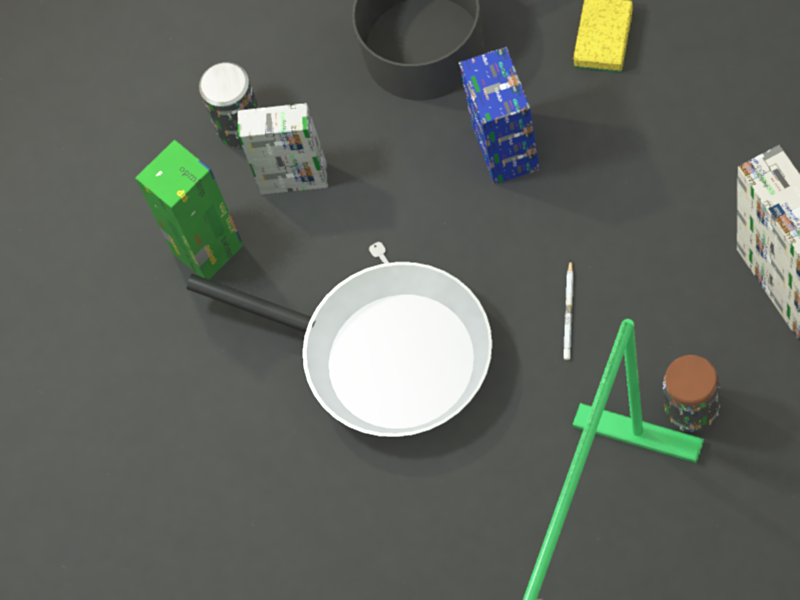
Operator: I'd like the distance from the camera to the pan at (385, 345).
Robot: 2.95 meters
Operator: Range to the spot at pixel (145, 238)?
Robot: 3.07 meters
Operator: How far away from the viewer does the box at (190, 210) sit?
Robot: 2.88 meters
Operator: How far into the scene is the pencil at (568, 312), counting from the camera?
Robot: 2.94 meters
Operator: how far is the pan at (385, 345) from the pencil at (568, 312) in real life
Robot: 0.24 meters
